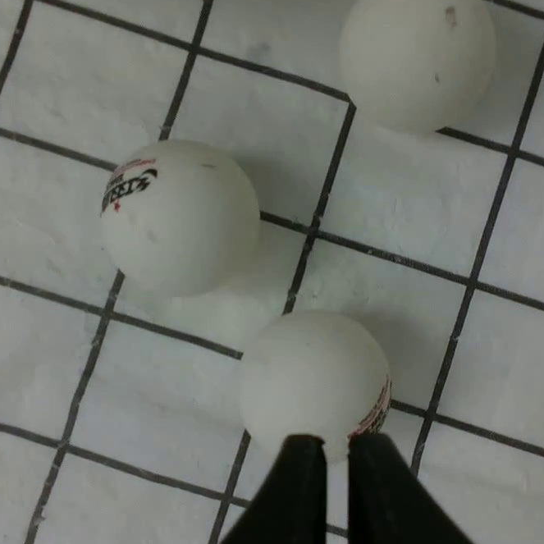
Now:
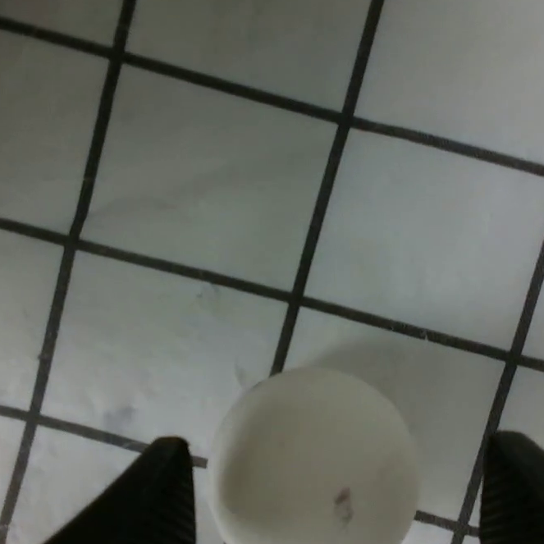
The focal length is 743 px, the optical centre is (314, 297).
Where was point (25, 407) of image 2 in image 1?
[189, 40]
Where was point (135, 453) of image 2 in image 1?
[271, 77]
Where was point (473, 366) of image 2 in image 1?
[524, 25]
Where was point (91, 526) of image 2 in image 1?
on the gripper
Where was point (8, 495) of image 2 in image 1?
[171, 105]
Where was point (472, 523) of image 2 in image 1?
[522, 147]
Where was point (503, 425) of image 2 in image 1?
out of view
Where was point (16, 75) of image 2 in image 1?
out of view
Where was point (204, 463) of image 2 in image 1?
[322, 87]
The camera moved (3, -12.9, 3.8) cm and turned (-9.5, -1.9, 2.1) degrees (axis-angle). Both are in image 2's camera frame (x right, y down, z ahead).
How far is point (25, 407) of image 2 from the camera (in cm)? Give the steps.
In image 1: (189, 40)
Lens distortion: small
Corrected for the turn = (189, 40) rotated by (9.5, 1.9, -2.1) degrees = (193, -101)
Shift in y = -101 - 407 = -508 px
Pixels from centre = -101 - 297 = -398 px
Depth = (focal length × move down - pixels from centre × move ahead) / shift = (743 × (-12.9) - (-398) × 3.8) / (-508) = (-9584.7 - (-1512.4)) / (-508) = -8072.3 / (-508) = 15.9 cm
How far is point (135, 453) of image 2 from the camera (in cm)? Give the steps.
In image 1: (271, 77)
Lens distortion: small
Corrected for the turn = (271, 77) rotated by (9.5, 1.9, -2.1) degrees = (283, -63)
Shift in y = -63 - 453 = -516 px
Pixels from centre = -63 - 297 = -360 px
Depth = (focal length × move down - pixels from centre × move ahead) / shift = (743 × (-12.9) - (-360) × 3.8) / (-516) = (-9584.7 - (-1368)) / (-516) = -8216.7 / (-516) = 15.9 cm
